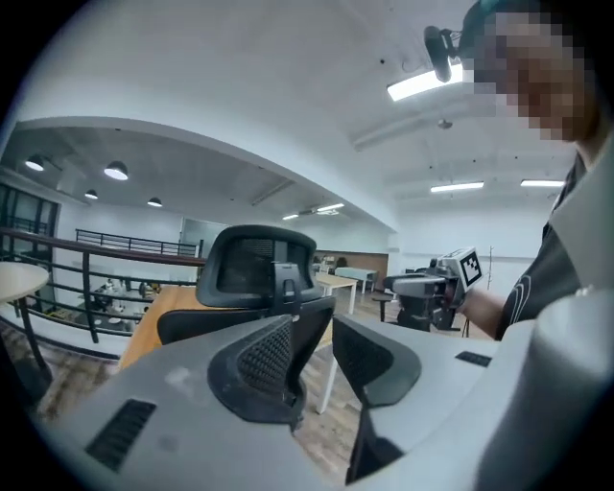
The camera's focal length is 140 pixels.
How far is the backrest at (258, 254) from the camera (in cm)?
31.2
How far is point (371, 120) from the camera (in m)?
2.030
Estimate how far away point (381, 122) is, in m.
2.020
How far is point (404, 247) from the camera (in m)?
4.229
